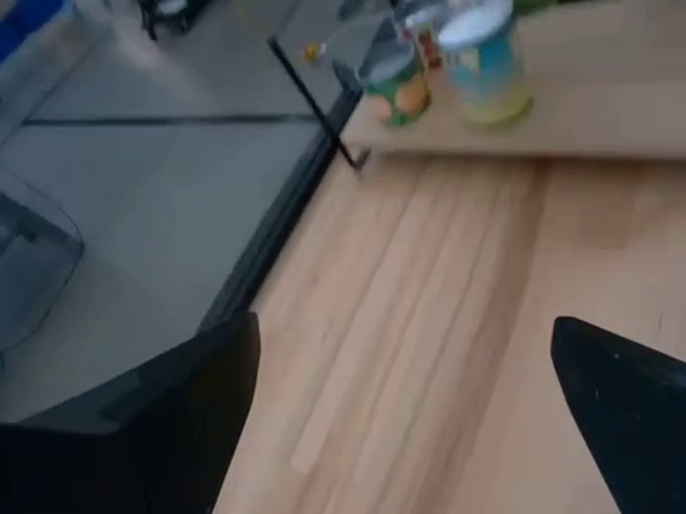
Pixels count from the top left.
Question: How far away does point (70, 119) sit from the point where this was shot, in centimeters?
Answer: approx. 373.3 cm

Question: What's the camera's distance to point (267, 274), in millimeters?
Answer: approx. 526 mm

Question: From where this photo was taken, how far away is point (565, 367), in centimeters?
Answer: approx. 9.9 cm

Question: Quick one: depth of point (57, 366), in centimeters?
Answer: approx. 207.9 cm

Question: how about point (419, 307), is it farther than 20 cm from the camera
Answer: yes

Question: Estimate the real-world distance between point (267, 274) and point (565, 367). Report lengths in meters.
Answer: approx. 0.447 m

